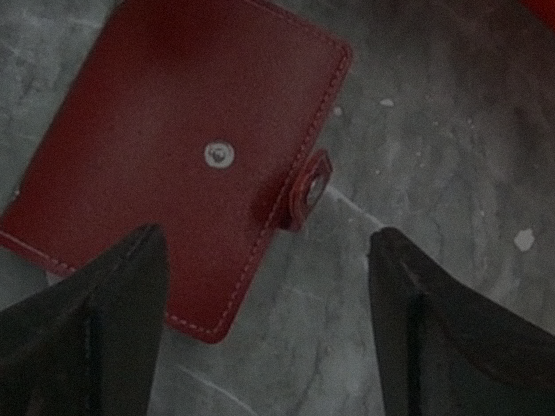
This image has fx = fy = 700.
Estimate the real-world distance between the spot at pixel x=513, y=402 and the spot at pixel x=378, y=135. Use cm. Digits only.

19.4

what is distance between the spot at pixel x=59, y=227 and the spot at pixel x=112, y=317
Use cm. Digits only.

11.2

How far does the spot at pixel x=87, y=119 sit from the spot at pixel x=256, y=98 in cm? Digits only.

5.2

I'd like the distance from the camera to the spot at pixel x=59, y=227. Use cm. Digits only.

20.9

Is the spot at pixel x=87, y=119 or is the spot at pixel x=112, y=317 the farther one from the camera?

spot at pixel x=87, y=119

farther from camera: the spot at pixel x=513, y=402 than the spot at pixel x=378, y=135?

No.

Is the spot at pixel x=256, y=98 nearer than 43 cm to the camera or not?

Yes.

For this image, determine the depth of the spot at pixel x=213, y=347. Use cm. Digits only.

23.5

